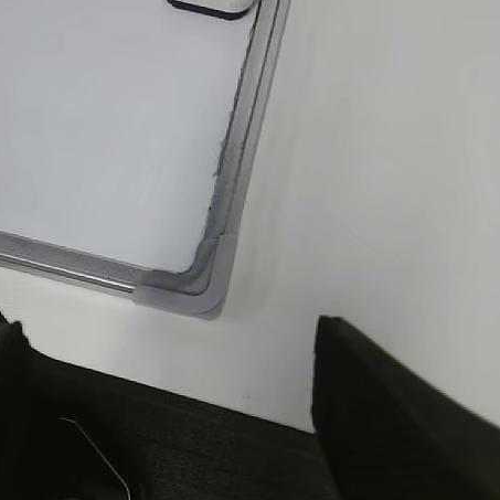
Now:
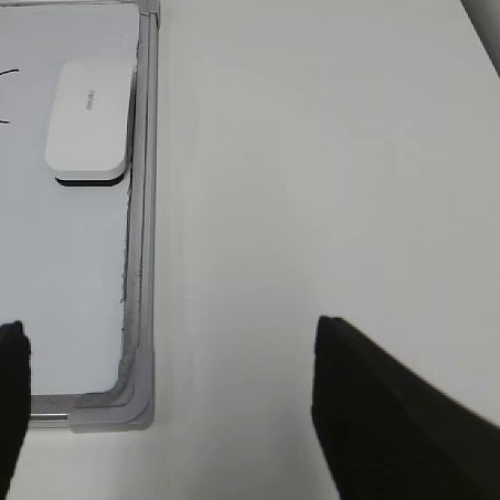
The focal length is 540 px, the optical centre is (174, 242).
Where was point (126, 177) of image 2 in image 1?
[251, 13]
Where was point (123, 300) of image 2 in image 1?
[216, 174]
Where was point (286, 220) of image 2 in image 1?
[434, 118]
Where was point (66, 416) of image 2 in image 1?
[131, 290]
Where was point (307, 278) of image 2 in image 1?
[436, 199]
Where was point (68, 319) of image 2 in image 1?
[152, 180]
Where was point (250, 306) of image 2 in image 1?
[358, 215]
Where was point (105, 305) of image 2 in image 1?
[195, 173]
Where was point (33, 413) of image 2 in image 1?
[99, 276]
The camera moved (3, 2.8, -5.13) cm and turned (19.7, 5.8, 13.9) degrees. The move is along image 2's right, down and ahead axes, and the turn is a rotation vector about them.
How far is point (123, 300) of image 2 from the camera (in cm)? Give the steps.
Match in image 1: (216, 174)
Lens distortion: small
Corrected for the turn = (216, 174) rotated by (-19.7, -5.8, -13.9) degrees = (167, 359)
Parallax in y = 359 - 300 = 59 px
Pixels from centre = 359 - 242 = 117 px
Depth = (focal length * move down - pixels from centre * move ahead) / parallax = (540 * 2.8 - 117 * (-5.13)) / 59 = (1512 - (-600.21)) / 59 = 2112.21 / 59 = 35.8 cm
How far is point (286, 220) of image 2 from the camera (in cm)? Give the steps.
Match in image 1: (434, 118)
Lens distortion: small
Corrected for the turn = (434, 118) rotated by (-19.7, -5.8, -13.9) degrees = (349, 257)
Parallax in x = 349 - 286 = 63 px
Pixels from centre = 349 - 174 = 175 px
Depth = (focal length * move right - pixels from centre * move ahead) / parallax = (540 * 3 - 175 * (-5.13)) / 63 = (1620 - (-897.75)) / 63 = 2517.75 / 63 = 40.0 cm
